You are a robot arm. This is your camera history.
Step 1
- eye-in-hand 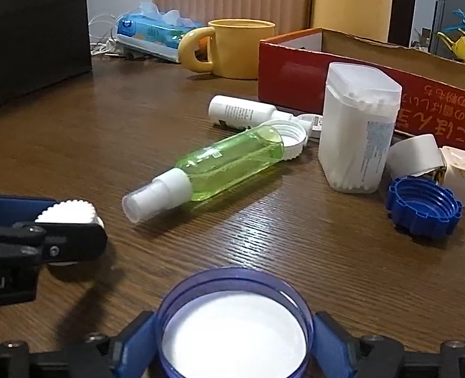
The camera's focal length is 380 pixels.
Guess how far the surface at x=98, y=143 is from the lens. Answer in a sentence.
In camera coordinates, the surface at x=98, y=143 has a depth of 32.8cm.
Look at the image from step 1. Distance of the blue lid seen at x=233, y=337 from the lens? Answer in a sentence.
Along the camera's viewing axis, the blue lid seen at x=233, y=337 is 15.3cm out.
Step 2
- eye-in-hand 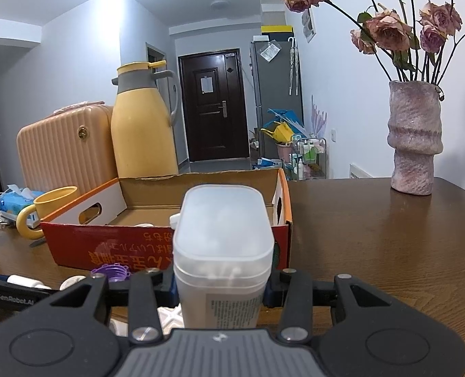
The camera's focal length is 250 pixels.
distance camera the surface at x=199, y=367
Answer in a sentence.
In camera coordinates, the surface at x=199, y=367 has a depth of 4.3cm.
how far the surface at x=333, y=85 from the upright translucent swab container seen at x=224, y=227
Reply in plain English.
Straight-line distance, the surface at x=333, y=85 to the upright translucent swab container seen at x=224, y=227: 179.9cm.
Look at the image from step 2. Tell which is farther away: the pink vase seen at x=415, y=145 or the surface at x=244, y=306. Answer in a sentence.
Between the pink vase seen at x=415, y=145 and the surface at x=244, y=306, the one lying at greater depth is the pink vase seen at x=415, y=145.
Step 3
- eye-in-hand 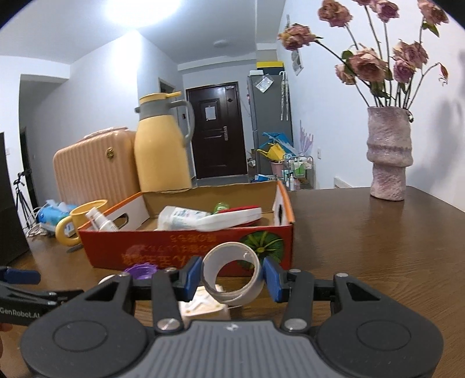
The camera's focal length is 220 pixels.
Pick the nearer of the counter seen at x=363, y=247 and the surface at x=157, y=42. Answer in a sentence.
From the camera's viewpoint, the closer of the counter seen at x=363, y=247 and the surface at x=157, y=42 is the counter seen at x=363, y=247.
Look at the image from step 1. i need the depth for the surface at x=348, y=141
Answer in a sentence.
The estimated depth of the surface at x=348, y=141 from the camera is 24.4cm.
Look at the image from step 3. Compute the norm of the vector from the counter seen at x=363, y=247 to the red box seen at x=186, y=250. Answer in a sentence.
As the crow flies, the counter seen at x=363, y=247 to the red box seen at x=186, y=250 is 25.8cm.
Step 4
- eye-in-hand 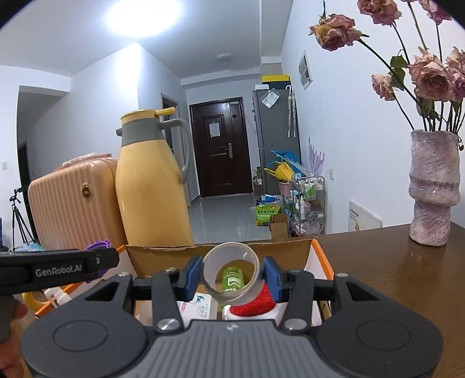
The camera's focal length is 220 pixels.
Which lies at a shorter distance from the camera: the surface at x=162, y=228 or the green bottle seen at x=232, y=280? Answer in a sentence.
Checking the surface at x=162, y=228 against the green bottle seen at x=232, y=280, the one with less depth is the green bottle seen at x=232, y=280.
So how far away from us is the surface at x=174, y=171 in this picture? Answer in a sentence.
The z-distance from the camera to the surface at x=174, y=171 is 38.6cm.
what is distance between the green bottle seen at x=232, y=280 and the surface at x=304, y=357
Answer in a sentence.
The green bottle seen at x=232, y=280 and the surface at x=304, y=357 are 25.7cm apart.
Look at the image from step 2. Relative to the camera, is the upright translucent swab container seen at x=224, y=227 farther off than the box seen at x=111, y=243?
No.
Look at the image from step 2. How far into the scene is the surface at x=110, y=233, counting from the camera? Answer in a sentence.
The depth at the surface at x=110, y=233 is 25.1cm.
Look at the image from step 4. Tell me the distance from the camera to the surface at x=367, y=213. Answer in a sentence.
The depth of the surface at x=367, y=213 is 101.0cm.
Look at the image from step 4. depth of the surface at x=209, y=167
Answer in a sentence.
The distance between the lens and the surface at x=209, y=167 is 454.7cm.
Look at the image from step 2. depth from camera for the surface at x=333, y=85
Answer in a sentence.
The surface at x=333, y=85 appears at a camera distance of 157.4cm.
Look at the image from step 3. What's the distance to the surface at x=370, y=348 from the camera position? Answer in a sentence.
The z-distance from the camera to the surface at x=370, y=348 is 4.0cm.
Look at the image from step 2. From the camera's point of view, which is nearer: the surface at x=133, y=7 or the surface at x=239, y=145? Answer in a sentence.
Weighing the surface at x=133, y=7 against the surface at x=239, y=145 for camera distance, the nearer is the surface at x=133, y=7.
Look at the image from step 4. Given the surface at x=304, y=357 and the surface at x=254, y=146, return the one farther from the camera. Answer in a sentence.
Between the surface at x=254, y=146 and the surface at x=304, y=357, the one that lies farther from the camera is the surface at x=254, y=146.
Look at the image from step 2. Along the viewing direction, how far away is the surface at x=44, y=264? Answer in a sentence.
Relative to the camera, the surface at x=44, y=264 sits at a depth of 29.6cm.
